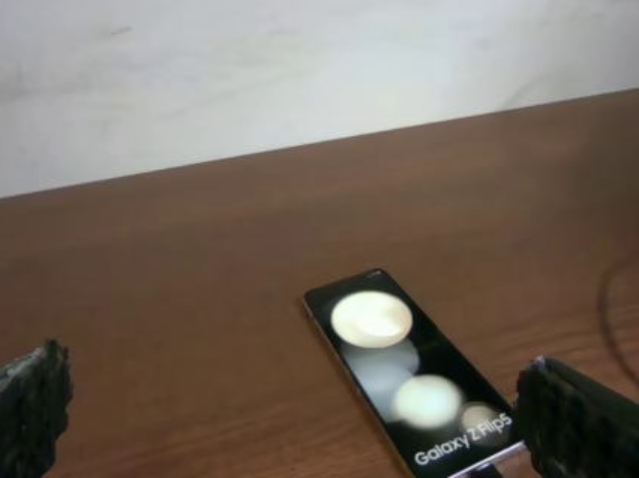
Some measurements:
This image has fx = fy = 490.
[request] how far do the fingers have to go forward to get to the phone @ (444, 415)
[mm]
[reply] 123
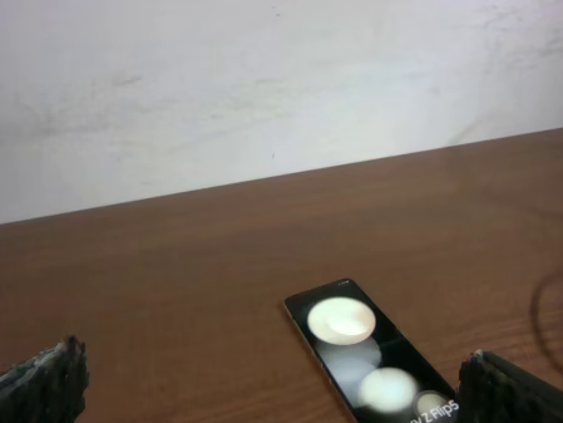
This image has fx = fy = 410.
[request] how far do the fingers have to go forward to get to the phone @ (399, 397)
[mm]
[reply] 127
